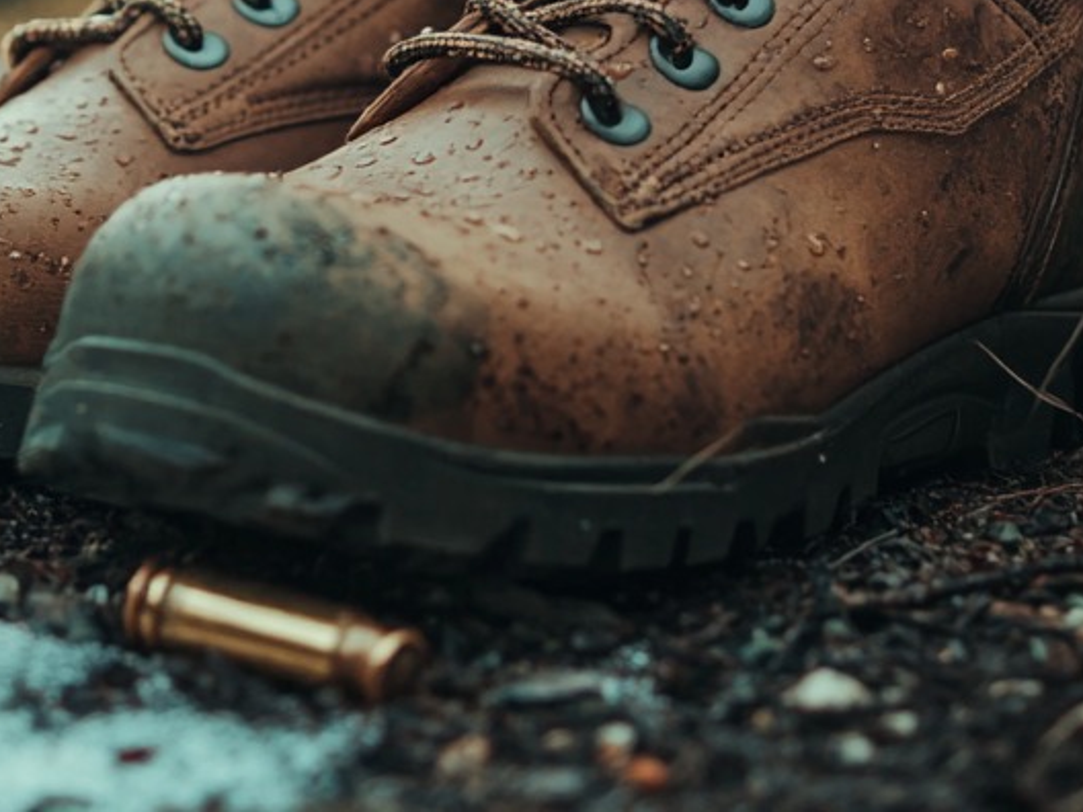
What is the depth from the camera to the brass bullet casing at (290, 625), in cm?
115.7
